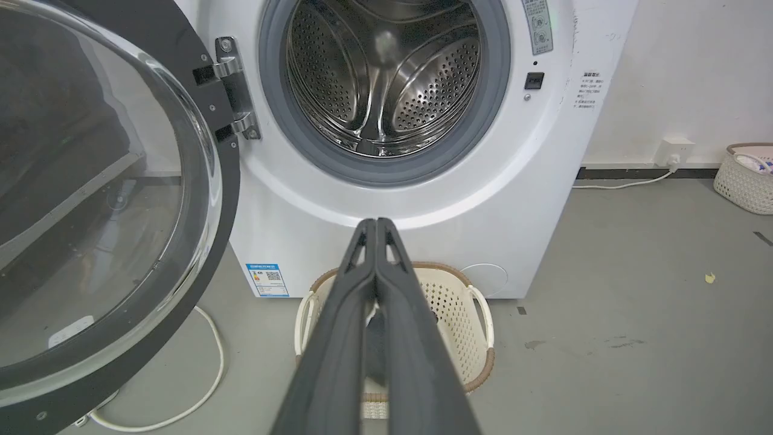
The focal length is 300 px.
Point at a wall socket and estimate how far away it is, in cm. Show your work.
Pixel: (674, 145)
Edge pixels: (656, 152), (692, 152)
Span in the image = 692 - 656 = 36 px
Real span ≈ 11.5 cm
Depth = focal length · real span / span in the image = 300 · 11.5 / 36 = 95.8 cm
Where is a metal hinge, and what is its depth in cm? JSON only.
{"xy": [229, 68], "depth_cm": 38.1}
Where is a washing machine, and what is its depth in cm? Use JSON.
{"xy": [250, 122], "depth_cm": 43.1}
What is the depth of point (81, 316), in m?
0.273
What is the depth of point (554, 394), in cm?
51.1
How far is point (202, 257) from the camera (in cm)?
30.5
